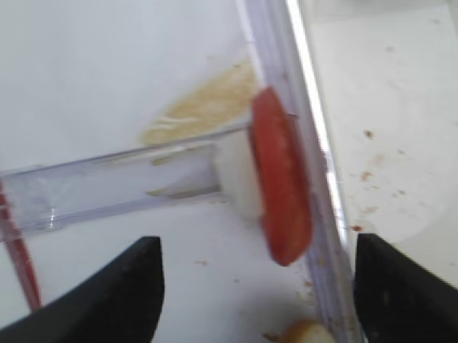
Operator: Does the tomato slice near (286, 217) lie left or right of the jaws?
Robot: right
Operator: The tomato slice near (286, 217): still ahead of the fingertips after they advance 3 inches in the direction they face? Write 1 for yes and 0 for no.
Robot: 0
